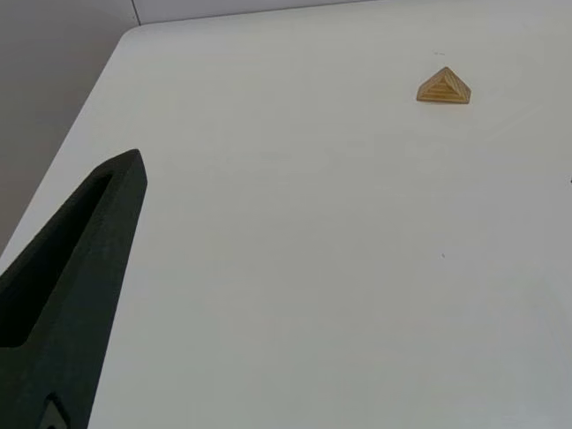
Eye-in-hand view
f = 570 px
What's the camera depth reading for the triangular block at (444,85)?
a) 50.3 centimeters
b) 89.2 centimeters
a
Is distance camera to the spot at (153,376) smaller than 58 centimeters?
a) Yes
b) No
a
Which has the larger depth value, the spot at (350,325) or the spot at (267,138)?
a) the spot at (350,325)
b) the spot at (267,138)
b
Is the spot at (343,82) set back farther from the camera than the spot at (201,197)?
a) No
b) Yes
b
